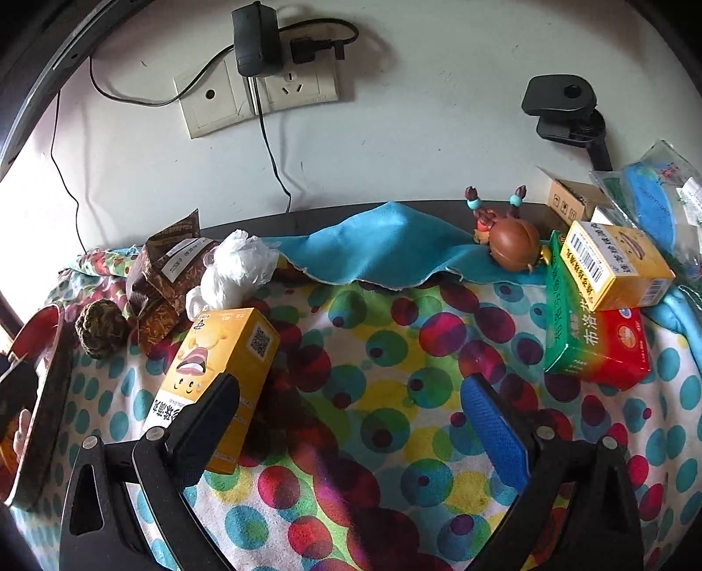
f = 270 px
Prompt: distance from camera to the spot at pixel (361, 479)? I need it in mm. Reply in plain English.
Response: From the viewpoint of this photo, the spot at pixel (361, 479) is 105 mm away.

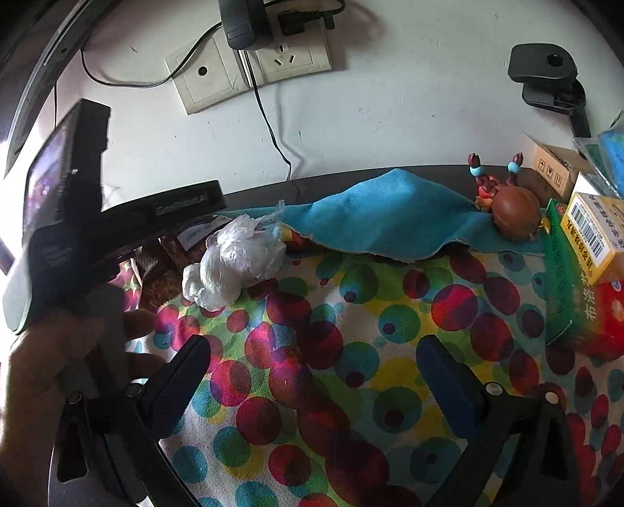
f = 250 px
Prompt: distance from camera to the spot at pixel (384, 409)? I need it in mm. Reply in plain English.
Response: From the viewpoint of this photo, the spot at pixel (384, 409) is 98 mm away.

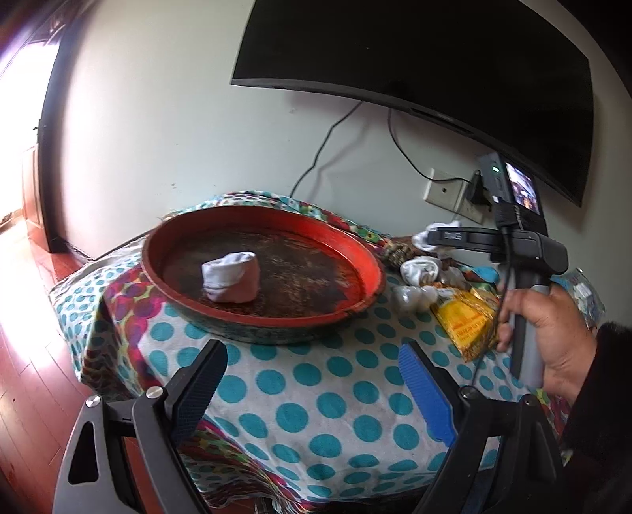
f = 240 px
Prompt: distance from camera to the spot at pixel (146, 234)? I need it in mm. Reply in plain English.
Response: From the viewpoint of this photo, the spot at pixel (146, 234) is 637 mm away.

